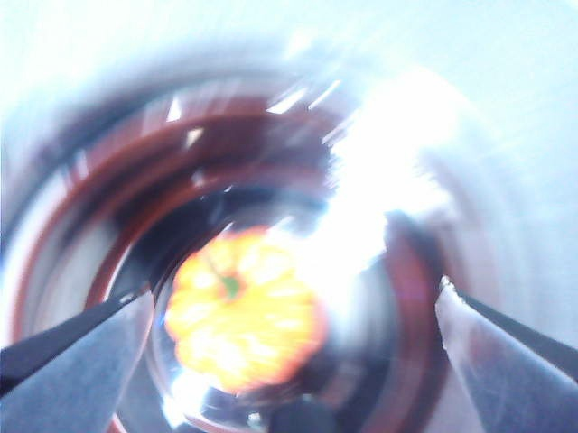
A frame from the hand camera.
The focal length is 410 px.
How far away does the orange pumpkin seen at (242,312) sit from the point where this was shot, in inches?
7.4 in
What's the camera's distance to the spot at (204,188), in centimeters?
26.5 cm
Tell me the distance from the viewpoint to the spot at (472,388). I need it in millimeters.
109 mm
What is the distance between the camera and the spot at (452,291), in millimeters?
124 mm
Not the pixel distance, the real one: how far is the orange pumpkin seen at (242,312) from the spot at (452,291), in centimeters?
9.9 cm
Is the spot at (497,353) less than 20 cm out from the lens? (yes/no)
yes
